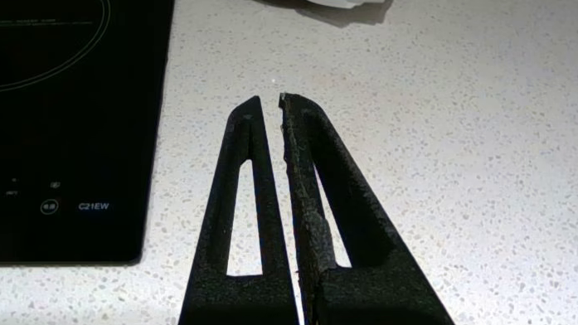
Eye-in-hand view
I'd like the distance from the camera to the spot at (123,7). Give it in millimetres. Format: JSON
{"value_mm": 492}
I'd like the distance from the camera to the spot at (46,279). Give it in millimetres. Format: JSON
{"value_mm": 329}
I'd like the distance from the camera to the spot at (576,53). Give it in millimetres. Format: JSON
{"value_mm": 484}
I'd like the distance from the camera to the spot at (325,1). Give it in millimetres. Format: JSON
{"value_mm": 469}
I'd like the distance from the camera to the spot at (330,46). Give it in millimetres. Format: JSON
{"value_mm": 475}
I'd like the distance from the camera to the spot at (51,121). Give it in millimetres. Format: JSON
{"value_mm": 401}
